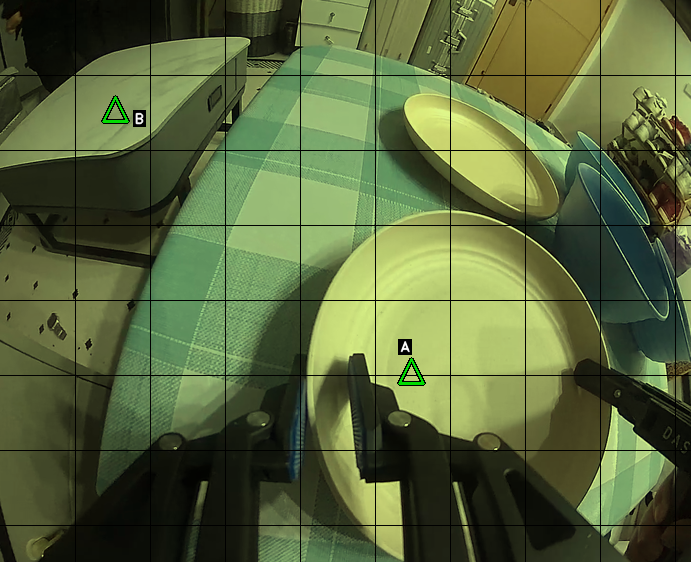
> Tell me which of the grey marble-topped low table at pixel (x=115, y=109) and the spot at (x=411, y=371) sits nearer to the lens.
The spot at (x=411, y=371) is nearer.
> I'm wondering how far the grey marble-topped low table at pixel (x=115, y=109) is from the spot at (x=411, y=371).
Around 60.3 cm.
